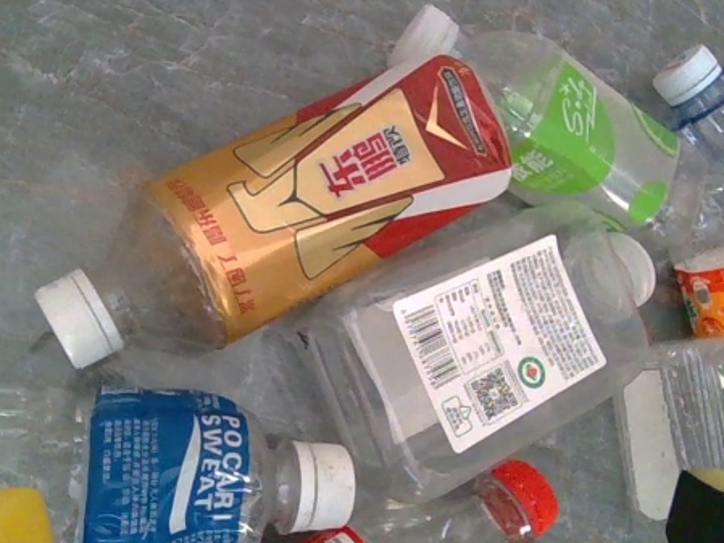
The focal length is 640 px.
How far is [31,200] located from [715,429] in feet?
0.991

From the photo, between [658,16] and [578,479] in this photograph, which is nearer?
[578,479]

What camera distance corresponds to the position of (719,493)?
8.1 cm

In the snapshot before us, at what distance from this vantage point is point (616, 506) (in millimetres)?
321

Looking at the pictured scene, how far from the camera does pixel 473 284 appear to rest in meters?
0.250

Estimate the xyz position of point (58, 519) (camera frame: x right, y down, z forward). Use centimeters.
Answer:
(-8.6, 7.0, 17.6)

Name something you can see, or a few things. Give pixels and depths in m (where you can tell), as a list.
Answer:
- clear white-labelled bottle (486, 348)
- blue Pocari bottle (147, 493): 0.182 m
- red-and-gold bottle (308, 195): 0.215 m

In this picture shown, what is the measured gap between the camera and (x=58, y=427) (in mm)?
192

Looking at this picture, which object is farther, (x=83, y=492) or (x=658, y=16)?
(x=658, y=16)

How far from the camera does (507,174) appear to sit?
257mm

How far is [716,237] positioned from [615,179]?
7.6 centimetres

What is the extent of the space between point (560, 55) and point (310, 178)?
14.4 cm

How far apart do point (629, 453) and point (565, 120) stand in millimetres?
164

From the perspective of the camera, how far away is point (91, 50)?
0.259m

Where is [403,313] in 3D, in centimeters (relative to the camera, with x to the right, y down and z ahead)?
(1.5, 1.5, 23.5)

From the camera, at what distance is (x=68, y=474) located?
18.1 centimetres

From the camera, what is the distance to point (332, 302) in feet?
0.766

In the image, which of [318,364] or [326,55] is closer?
[318,364]
